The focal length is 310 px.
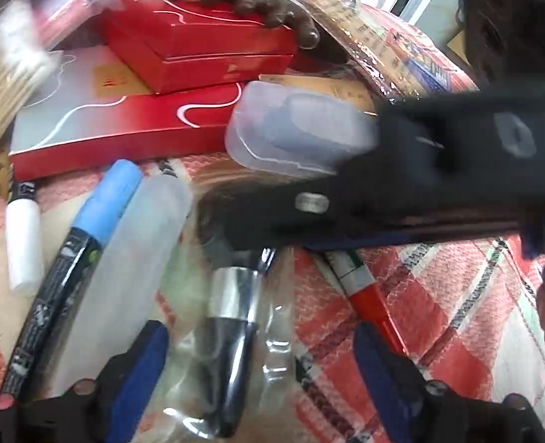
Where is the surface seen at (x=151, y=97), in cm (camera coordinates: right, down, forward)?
(-5.6, -5.9, 12.6)

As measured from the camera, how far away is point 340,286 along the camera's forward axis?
0.461 feet

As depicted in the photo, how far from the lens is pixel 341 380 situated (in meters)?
0.118

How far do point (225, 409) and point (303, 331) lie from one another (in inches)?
1.87

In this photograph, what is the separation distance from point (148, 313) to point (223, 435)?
5.6 centimetres

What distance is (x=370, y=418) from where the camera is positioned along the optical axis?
0.111 meters

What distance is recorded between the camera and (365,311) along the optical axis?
5.26 inches

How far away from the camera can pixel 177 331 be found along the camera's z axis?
0.361 feet

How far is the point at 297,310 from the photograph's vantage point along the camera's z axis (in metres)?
0.128

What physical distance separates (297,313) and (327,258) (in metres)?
0.032

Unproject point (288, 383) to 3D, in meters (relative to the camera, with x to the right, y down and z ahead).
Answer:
(0.007, 0.066, 0.113)

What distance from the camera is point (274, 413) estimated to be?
0.349ft

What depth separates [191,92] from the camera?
13.6 centimetres

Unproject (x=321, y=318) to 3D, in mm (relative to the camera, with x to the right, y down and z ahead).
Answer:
(22, 43, 130)

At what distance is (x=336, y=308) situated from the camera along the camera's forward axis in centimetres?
13.4

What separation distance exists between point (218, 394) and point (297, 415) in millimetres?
36

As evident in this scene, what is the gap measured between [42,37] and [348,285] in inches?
7.94
